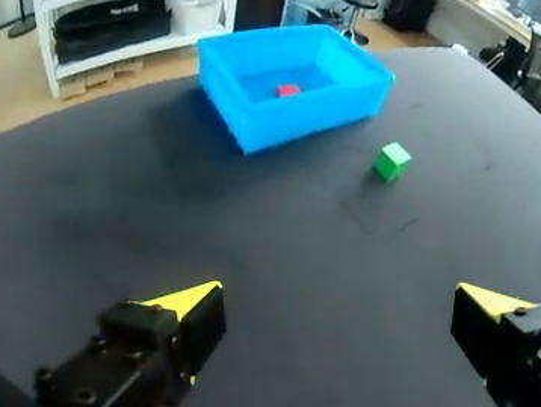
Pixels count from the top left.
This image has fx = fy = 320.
(1) Camera distance of the green cube at 390,159?
Solution: 34.9 cm
(2) Camera distance of the point at 517,9?
Solution: 164.1 cm
(3) Work out whether the point at 484,130 or the box at 234,111 is the more distant one.
Solution: The point at 484,130
(4) Which is at less depth: the point at 336,318 or the point at 508,5?
Solution: The point at 336,318
